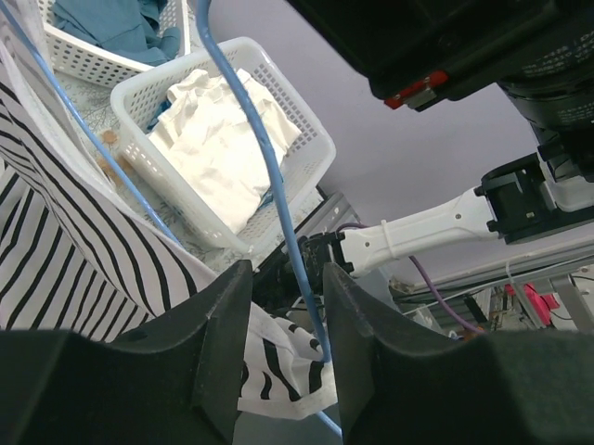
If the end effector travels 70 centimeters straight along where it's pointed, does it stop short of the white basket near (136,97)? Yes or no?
No.

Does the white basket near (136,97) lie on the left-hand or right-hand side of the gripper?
Left.

